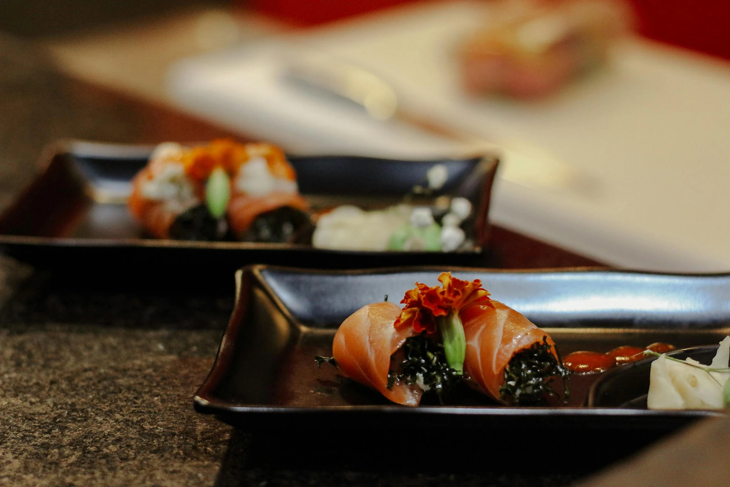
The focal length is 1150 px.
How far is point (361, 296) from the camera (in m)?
0.52
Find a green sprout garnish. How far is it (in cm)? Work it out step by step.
Location: (453, 339)
Opposite edges: (447, 314), (460, 374)
Span in the image = √((460 − 447)² + (374 − 314)²) = 61 px
True span ≈ 2.4 cm
Distance = focal length × true span ÷ span in the image = 1150 × 2.4 ÷ 61 = 45.2 cm
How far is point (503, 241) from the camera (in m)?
0.63
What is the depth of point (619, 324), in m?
0.51
